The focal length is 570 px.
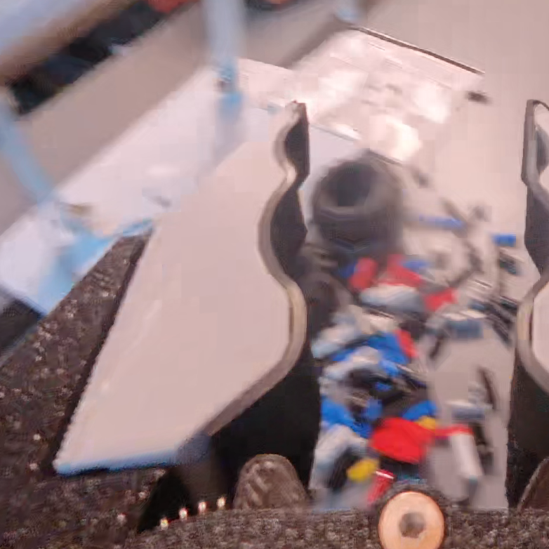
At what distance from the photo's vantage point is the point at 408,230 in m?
0.309

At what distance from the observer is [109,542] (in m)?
0.066

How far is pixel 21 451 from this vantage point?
0.250 ft

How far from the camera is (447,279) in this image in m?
0.282

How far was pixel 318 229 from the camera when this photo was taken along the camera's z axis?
0.322 m

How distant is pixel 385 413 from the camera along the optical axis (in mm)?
255

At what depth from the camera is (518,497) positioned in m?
0.221

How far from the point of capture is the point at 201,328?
0.277 ft

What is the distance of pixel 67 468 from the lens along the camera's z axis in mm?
74
